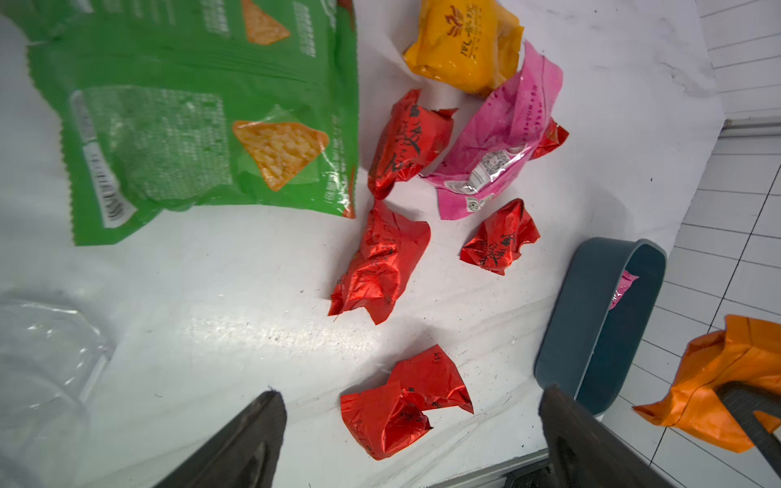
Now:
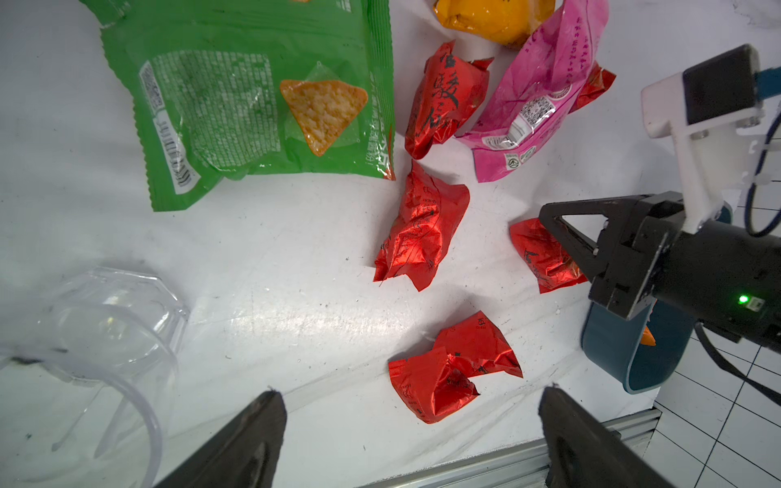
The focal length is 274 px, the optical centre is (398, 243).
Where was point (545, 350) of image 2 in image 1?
[499, 380]
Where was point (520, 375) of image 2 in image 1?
[471, 410]
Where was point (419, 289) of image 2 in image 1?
[376, 323]
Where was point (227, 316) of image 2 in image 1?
[161, 352]
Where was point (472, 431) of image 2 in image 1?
[425, 461]
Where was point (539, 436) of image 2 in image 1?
[491, 463]
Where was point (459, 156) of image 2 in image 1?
[424, 193]
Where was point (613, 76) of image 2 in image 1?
[566, 133]
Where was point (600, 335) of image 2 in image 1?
[550, 364]
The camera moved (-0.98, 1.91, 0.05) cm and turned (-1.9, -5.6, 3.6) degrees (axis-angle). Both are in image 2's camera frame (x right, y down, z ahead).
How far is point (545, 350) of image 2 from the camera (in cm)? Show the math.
Match in image 1: (499, 380)
Lens distortion: small, but non-square pixels can throw off triangulation
Depth ≈ 35.7 cm
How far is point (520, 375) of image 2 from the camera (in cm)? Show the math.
Match in image 1: (471, 410)
Lens distortion: small, but non-square pixels can throw off triangulation
Depth ≈ 25.1 cm
